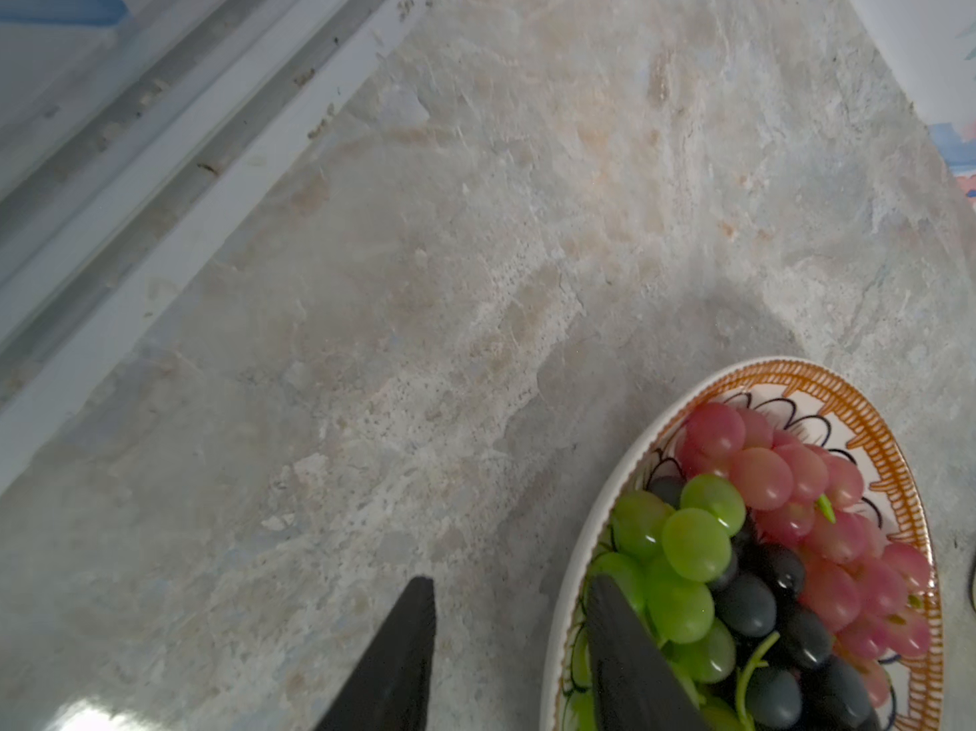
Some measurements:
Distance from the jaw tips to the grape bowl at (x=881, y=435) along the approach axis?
0.088 metres.

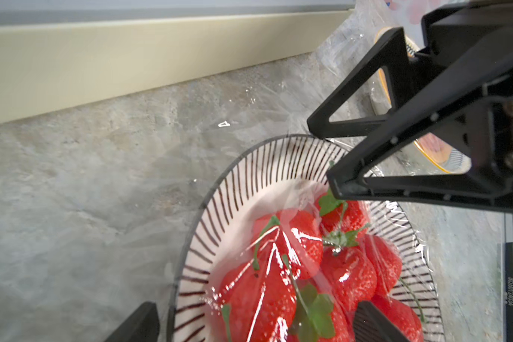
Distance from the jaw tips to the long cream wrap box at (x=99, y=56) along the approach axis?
0.060 metres.

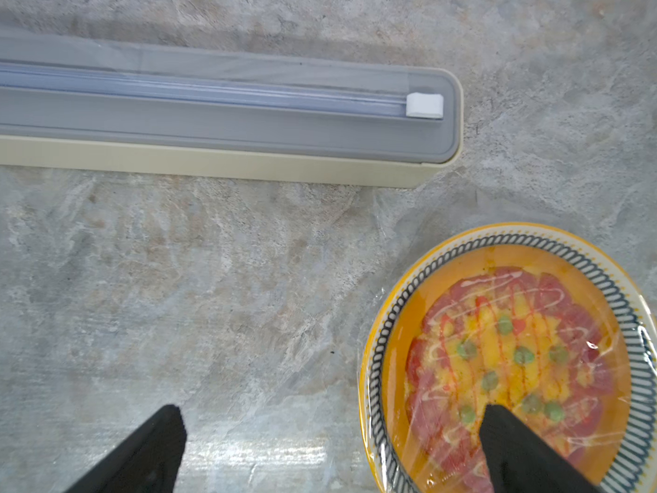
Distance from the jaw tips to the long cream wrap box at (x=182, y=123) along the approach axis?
0.115 metres.

